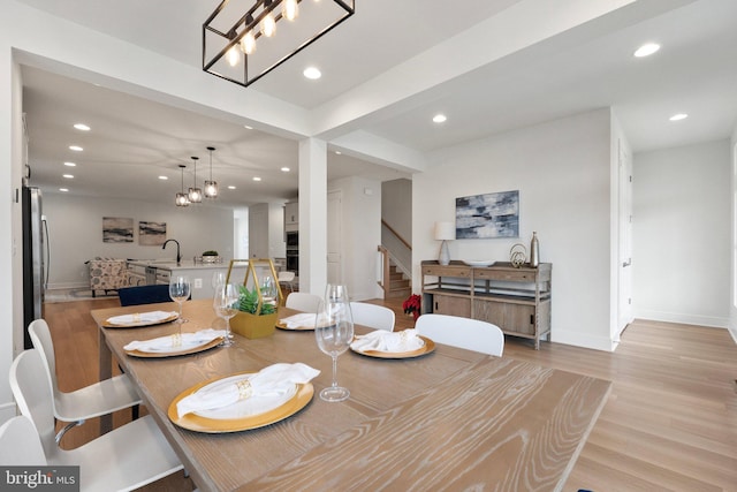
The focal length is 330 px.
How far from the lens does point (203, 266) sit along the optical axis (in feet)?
14.8

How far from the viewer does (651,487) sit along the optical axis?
5.00 ft

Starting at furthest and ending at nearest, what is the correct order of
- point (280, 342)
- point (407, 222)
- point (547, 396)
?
point (407, 222) → point (280, 342) → point (547, 396)

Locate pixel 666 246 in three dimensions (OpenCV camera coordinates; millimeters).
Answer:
(4233, 0, 4723)

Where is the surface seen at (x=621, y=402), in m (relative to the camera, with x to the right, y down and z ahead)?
(1.78, 1.11, 2.34)

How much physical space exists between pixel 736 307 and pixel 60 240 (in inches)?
518

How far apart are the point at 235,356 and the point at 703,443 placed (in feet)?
8.34

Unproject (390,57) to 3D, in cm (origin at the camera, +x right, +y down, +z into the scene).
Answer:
(18, -149, 263)

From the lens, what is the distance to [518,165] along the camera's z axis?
4121mm

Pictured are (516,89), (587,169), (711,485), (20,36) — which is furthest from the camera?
(587,169)

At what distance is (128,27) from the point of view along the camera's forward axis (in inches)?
88.4

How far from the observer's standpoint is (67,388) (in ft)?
8.31

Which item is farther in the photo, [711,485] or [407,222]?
[407,222]

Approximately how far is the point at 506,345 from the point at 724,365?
6.06ft

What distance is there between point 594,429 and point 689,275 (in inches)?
158

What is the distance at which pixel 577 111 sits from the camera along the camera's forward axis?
356cm

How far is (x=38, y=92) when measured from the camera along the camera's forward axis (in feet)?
10.1

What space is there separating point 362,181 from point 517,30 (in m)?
4.74

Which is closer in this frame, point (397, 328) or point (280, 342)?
point (280, 342)

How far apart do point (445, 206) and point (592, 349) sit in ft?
8.17

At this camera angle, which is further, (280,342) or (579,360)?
(579,360)

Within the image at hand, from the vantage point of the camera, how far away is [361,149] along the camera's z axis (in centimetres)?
420

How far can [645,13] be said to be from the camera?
1714 millimetres
